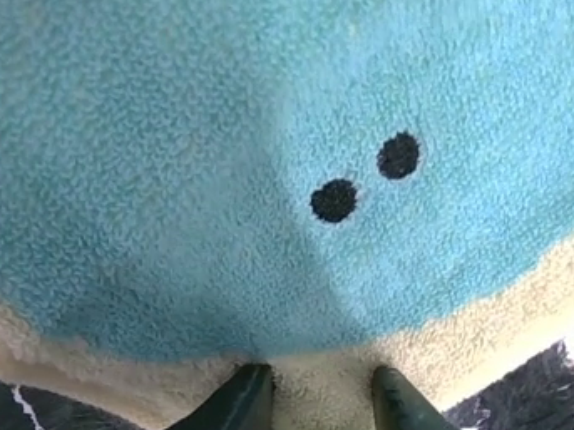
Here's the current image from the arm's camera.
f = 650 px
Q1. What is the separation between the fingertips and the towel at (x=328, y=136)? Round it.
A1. 6 cm.

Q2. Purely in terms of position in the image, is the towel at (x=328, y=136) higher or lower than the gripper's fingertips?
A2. Higher.

